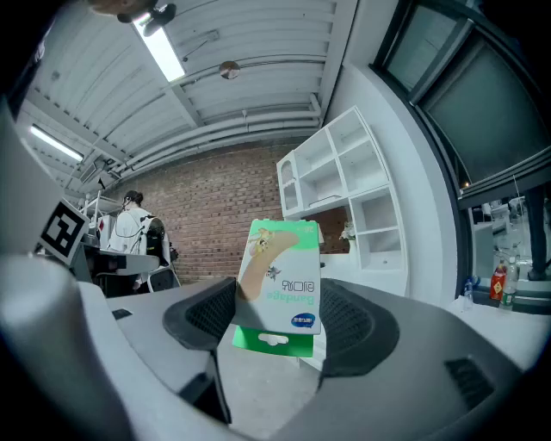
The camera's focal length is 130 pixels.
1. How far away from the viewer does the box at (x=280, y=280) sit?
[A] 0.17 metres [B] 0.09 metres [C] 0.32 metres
B
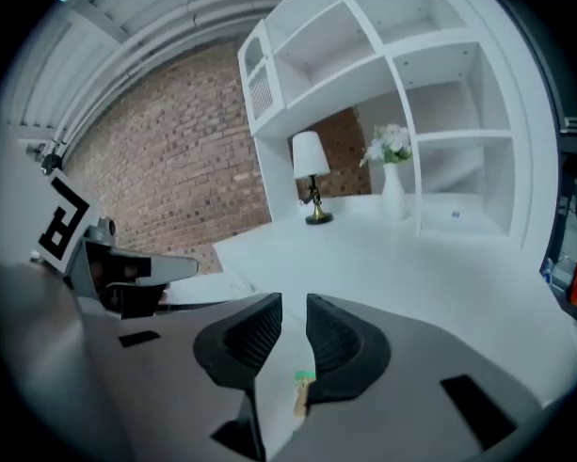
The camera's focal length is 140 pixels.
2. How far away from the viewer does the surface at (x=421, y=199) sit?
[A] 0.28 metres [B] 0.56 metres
A
